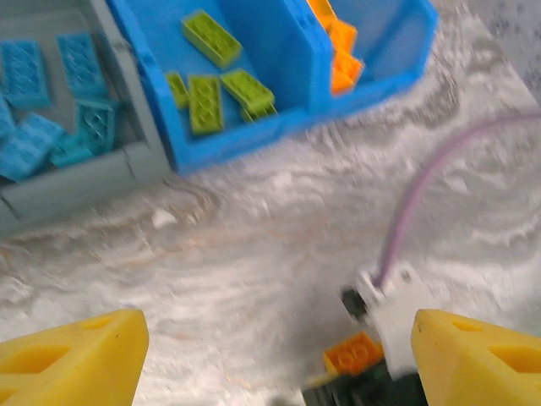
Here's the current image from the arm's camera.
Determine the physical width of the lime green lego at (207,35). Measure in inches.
Roughly 1.5 inches.

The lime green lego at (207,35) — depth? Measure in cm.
37.6 centimetres from the camera.

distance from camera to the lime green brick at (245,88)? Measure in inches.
Somewhere near 14.5 inches.

